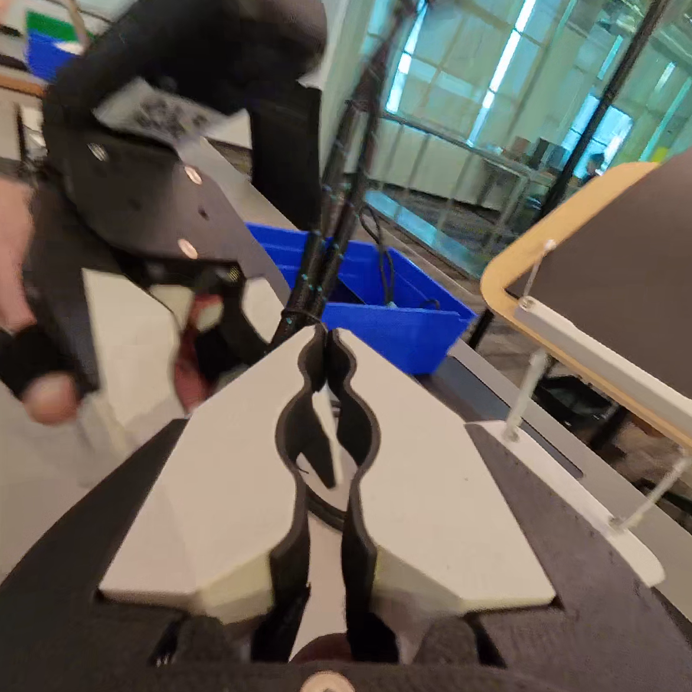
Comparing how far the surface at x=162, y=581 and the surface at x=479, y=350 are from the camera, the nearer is the surface at x=162, y=581.
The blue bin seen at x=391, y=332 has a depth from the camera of 56.5 centimeters.
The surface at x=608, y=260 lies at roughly 46.2 centimeters from the camera.
